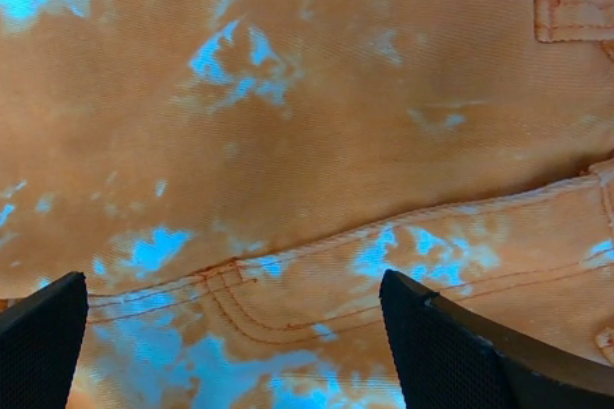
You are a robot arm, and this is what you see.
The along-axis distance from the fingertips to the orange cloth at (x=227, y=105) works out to 65 millimetres.
